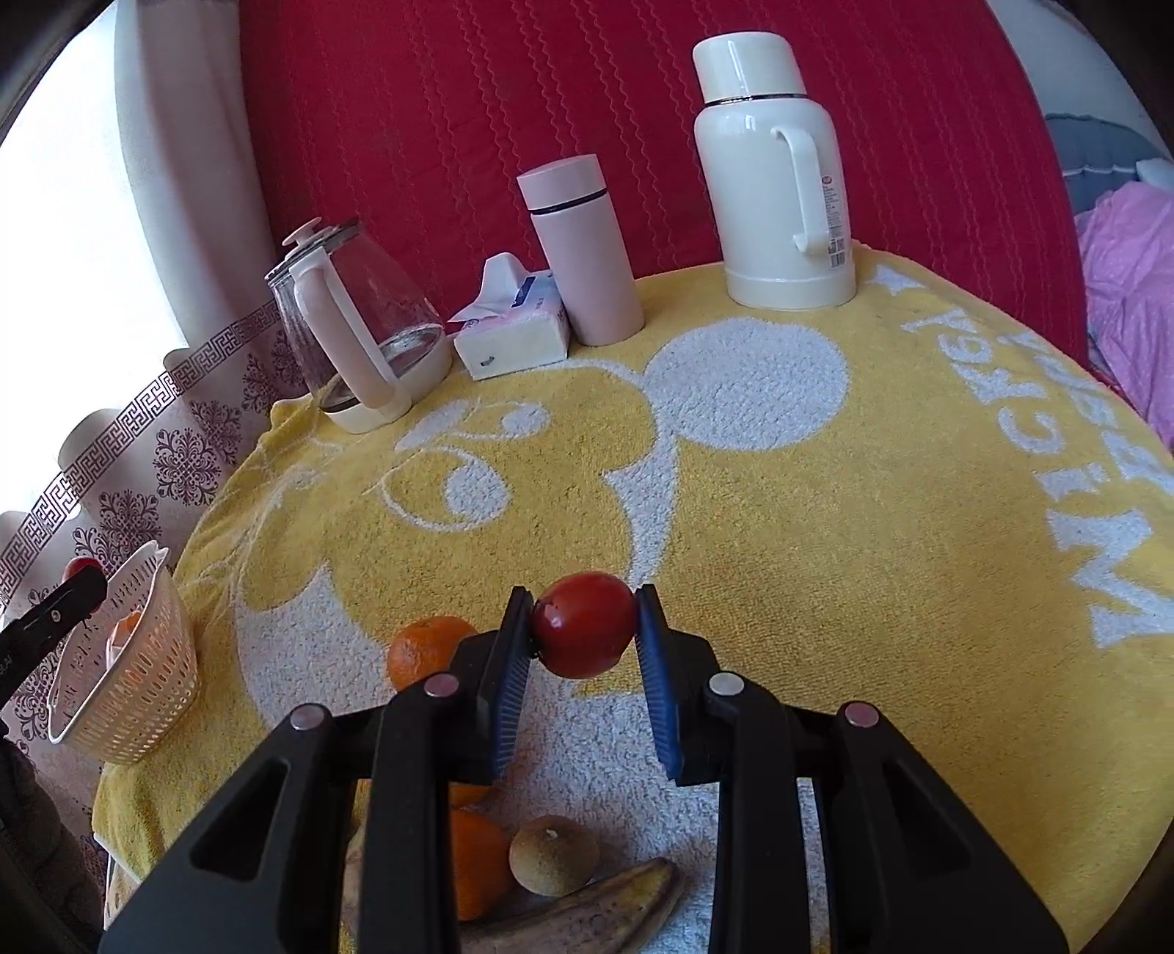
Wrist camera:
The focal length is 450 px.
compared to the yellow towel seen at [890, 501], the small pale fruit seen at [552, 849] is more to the left in this shot.
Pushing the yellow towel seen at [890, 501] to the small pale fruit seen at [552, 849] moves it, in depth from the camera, closer
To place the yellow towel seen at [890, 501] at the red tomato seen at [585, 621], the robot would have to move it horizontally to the left in the image.
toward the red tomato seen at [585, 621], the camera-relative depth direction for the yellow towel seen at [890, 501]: closer
